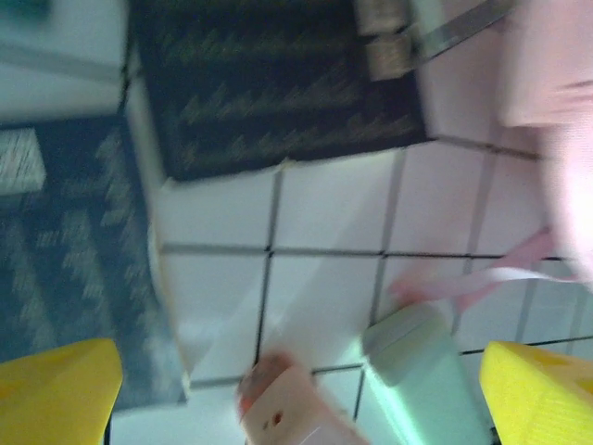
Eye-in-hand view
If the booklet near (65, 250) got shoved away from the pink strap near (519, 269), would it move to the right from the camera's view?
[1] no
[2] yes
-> 1
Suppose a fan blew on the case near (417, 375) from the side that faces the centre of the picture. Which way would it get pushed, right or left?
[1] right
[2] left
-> 1
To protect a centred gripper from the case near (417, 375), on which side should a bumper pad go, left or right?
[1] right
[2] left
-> 1
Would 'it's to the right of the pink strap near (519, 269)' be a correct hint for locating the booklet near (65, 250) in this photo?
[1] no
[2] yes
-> 1
